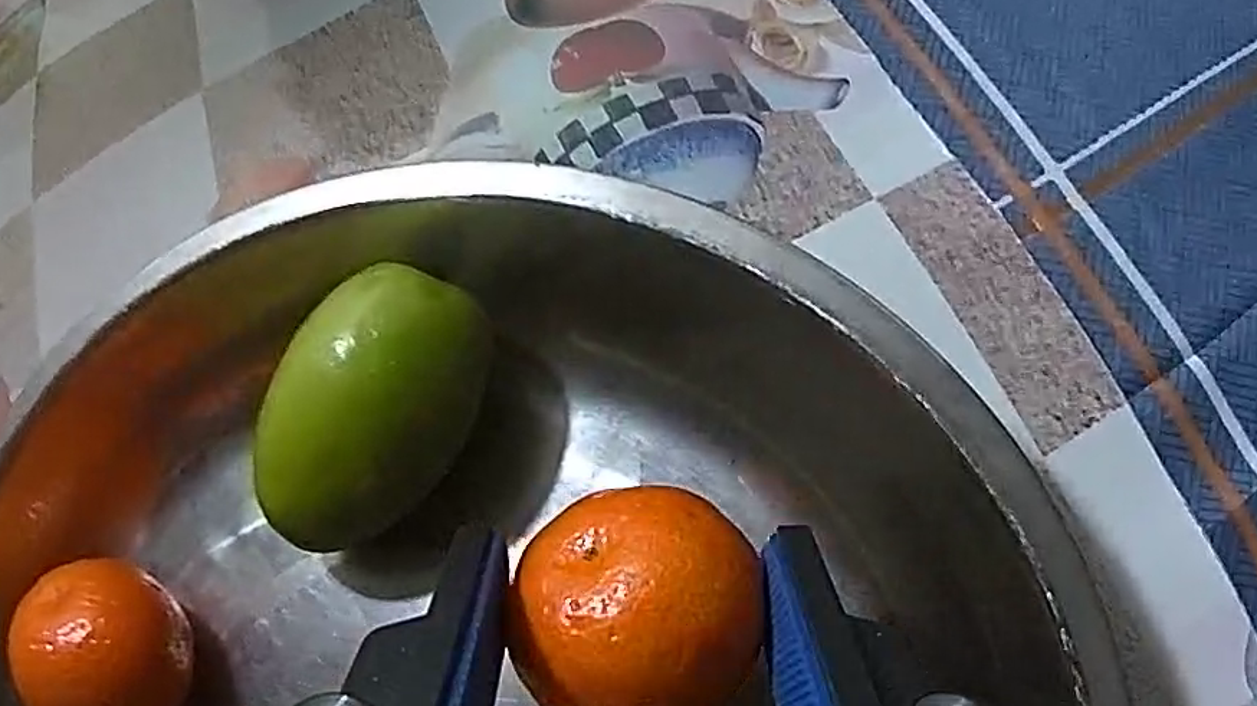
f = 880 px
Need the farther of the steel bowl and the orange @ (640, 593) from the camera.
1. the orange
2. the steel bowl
2. the steel bowl
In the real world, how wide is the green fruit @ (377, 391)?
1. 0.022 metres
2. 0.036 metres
2. 0.036 metres
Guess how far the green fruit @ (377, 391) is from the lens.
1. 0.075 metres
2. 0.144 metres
2. 0.144 metres
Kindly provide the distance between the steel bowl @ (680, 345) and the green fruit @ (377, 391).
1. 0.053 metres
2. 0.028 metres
1. 0.053 metres
